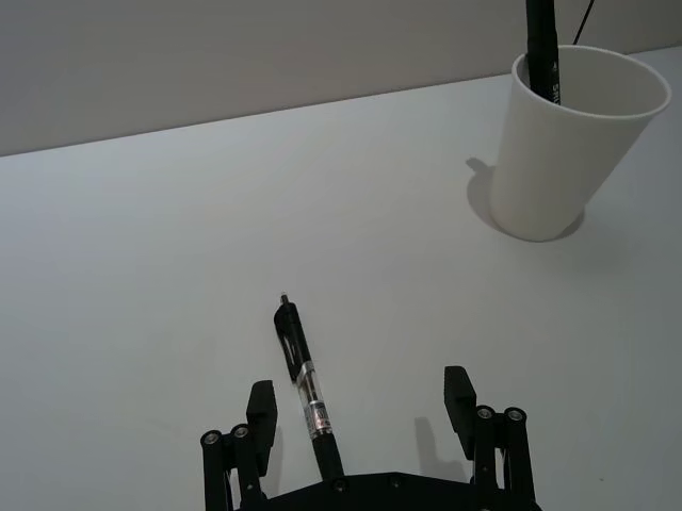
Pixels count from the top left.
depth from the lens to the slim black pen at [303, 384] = 254 mm.
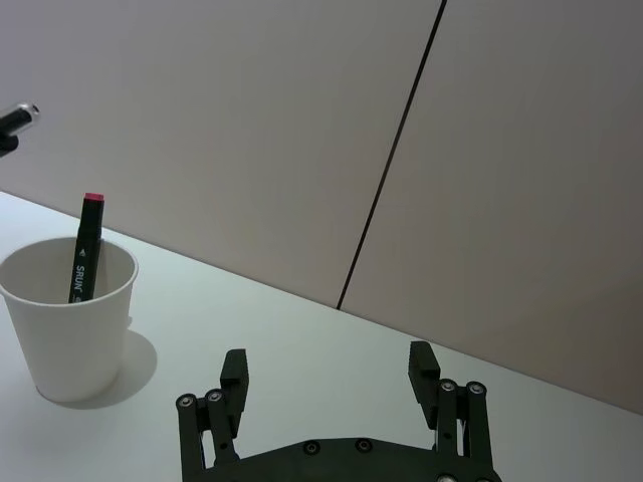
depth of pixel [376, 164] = 480 mm.
